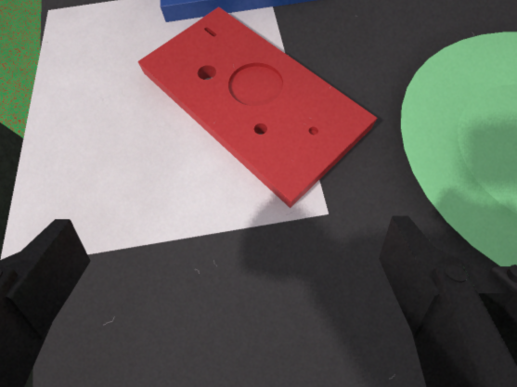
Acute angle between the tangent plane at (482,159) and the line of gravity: 90°
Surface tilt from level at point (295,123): 0°
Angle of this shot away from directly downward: 21°
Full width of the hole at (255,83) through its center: 4 centimetres
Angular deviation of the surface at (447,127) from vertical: 69°
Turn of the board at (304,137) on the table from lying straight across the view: 46°
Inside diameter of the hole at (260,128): 1 centimetre
